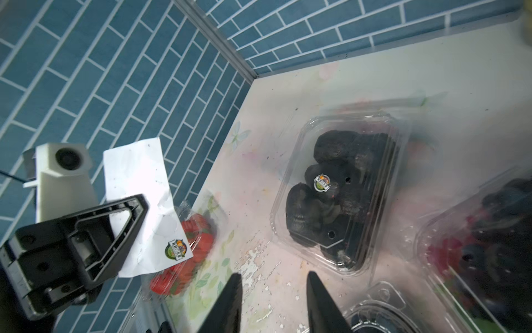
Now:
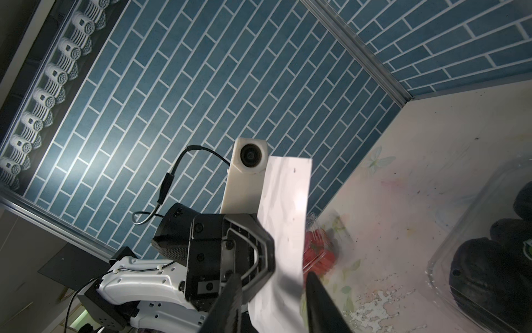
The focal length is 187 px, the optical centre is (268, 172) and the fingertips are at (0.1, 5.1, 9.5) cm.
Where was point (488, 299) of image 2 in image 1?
[303, 227]
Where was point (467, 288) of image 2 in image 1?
[294, 223]
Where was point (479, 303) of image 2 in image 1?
[300, 231]
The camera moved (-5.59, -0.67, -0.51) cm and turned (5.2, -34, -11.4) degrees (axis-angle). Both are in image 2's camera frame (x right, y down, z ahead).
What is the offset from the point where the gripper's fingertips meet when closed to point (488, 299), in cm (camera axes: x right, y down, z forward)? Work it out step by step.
Match in image 1: (303, 227)
Lens distortion: small
Corrected for the turn = (303, 227) rotated by (-5.2, 34, 11.4) degrees = (435, 293)
Parallax in x = 435 − 488 = -53 px
Pixels from centre = 435 − 268 = 167 px
Depth = (focal length × move right − pixels from centre × move ahead) ÷ parallax = (187 × (-5.59) − 167 × (-0.51)) ÷ (-53) = (-1045.33 − (-85.17)) ÷ (-53) = -960.16 ÷ (-53) = 18.1 cm
Right of the camera ≈ 21.4 cm
Down from the camera ≈ 11.5 cm
From the fingertips = (right, down, depth) − fingertips = (21.4, 11.5, 18.1) − (0.1, 5.1, 9.5) = (21.3, 6.4, 8.6) cm
Is that point where the fingertips would close? no
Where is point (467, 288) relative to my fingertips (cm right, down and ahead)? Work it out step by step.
Match in image 1: (294, 223)
Lens distortion: small
Corrected for the turn = (294, 223) rotated by (-5.2, 34, 11.4) degrees = (420, 281)
Parallax in x = 420 − 467 = -47 px
Pixels from centre = 420 − 268 = 152 px
Depth = (focal length × move right − pixels from centre × move ahead) ÷ parallax = (187 × (-5.59) − 152 × (-0.51)) ÷ (-47) = (-1045.33 − (-77.52)) ÷ (-47) = -967.81 ÷ (-47) = 20.6 cm
Right of the camera ≈ 22.0 cm
Down from the camera ≈ 11.9 cm
From the fingertips = (right, down, depth) − fingertips = (22.0, 11.9, 20.6) − (0.1, 5.1, 9.5) = (21.9, 6.8, 11.1) cm
Is that point where the fingertips would close? no
